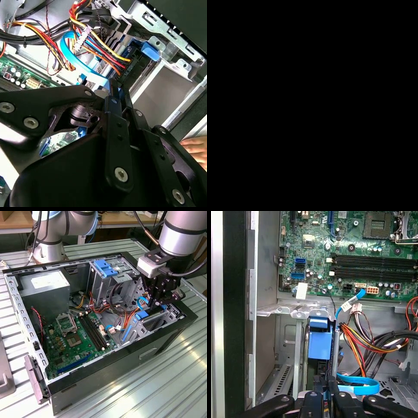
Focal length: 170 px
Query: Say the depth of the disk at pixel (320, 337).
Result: Roughly 163 mm.
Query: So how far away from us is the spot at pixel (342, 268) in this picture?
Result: Roughly 286 mm.
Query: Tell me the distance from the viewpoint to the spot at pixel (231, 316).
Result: Roughly 148 mm.
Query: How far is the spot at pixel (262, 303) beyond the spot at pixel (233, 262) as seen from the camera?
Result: Roughly 99 mm.
